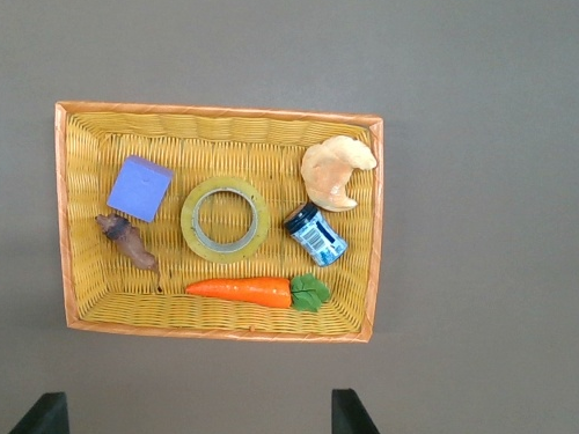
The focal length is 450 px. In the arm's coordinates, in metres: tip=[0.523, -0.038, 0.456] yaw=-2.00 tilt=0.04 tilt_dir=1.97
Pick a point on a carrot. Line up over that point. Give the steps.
Carrot: at (303, 293)
Going straight down, the gripper lands at: (228, 229)
Error right in the picture: about 0.098 m
Error up in the picture: about -0.083 m
Picture right, in the arm's axes = (cos(yaw), sin(yaw)) = (cos(-2.00), sin(-2.00)) = (-0.416, -0.909)
Picture up, in the arm's axes = (-sin(yaw), cos(yaw)) = (0.909, -0.416)
Move = error right * picture right + error up * picture up = 0.098 * (-0.416, -0.909) + (-0.083) * (0.909, -0.416) = (-0.116, -0.055) m
New position = tip + move = (0.523, -0.038) + (-0.116, -0.055) = (0.407, -0.093) m
Length of the move = sqrt((-0.116)^2 + (-0.055)^2) = 0.128 m
Lined up before moving (within 0.02 m)? 0.128 >= 0.02, so no
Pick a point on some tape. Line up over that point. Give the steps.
Tape: at (221, 252)
Going straight down, the gripper lands at: (228, 229)
Error right in the picture: about -0.009 m
Error up in the picture: about -0.025 m
Picture right, in the arm's axes = (cos(yaw), sin(yaw)) = (cos(-2.00), sin(-2.00)) = (-0.416, -0.909)
Picture up, in the arm's axes = (-sin(yaw), cos(yaw)) = (0.909, -0.416)
Move = error right * picture right + error up * picture up = -0.009 * (-0.416, -0.909) + (-0.025) * (0.909, -0.416) = (-0.019, 0.019) m
New position = tip + move = (0.523, -0.038) + (-0.019, 0.019) = (0.504, -0.019) m
Length of the move = sqrt((-0.019)^2 + 0.019^2) = 0.027 m
Lined up before moving (within 0.02 m)? 0.027 >= 0.02, so no
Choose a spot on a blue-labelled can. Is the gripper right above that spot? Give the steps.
Blue-labelled can: at (306, 223)
Going straight down, the gripper lands at: (228, 229)
Error right in the picture: about 0.099 m
Error up in the picture: about 0.011 m
Picture right, in the arm's axes = (cos(yaw), sin(yaw)) = (cos(-2.00), sin(-2.00)) = (-0.416, -0.909)
Picture up, in the arm's axes = (-sin(yaw), cos(yaw)) = (0.909, -0.416)
Move = error right * picture right + error up * picture up = 0.099 * (-0.416, -0.909) + 0.011 * (0.909, -0.416) = (-0.031, -0.095) m
New position = tip + move = (0.523, -0.038) + (-0.031, -0.095) = (0.492, -0.133) m
Length of the move = sqrt((-0.031)^2 + (-0.095)^2) = 0.100 m
Lined up (within 0.02 m)? 0.100 >= 0.02, so no
